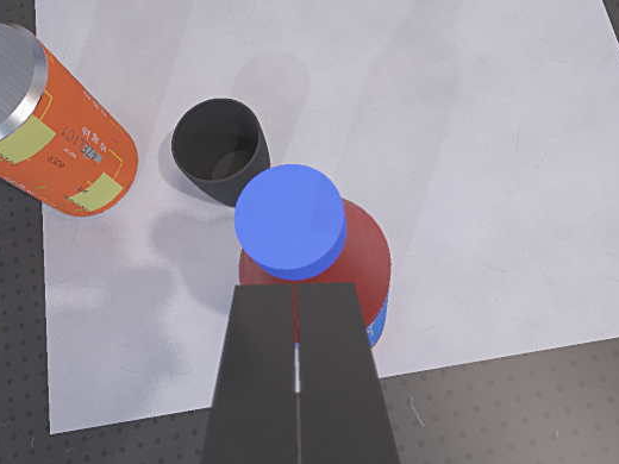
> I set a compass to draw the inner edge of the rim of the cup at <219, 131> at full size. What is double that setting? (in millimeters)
50
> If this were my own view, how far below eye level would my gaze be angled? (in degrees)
71
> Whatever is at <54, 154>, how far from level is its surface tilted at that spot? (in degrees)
90
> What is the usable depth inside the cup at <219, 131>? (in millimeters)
53
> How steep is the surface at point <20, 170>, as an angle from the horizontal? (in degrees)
90
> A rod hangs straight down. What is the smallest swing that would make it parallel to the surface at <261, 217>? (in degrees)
90
